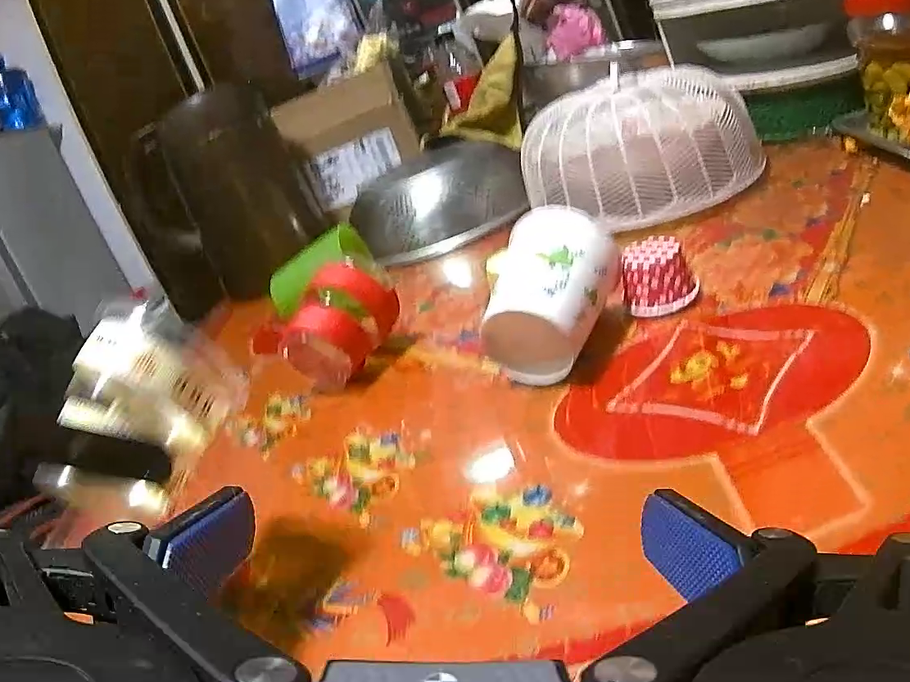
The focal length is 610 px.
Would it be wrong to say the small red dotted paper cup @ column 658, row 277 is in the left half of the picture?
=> yes
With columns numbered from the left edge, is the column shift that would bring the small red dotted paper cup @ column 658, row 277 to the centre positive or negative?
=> negative
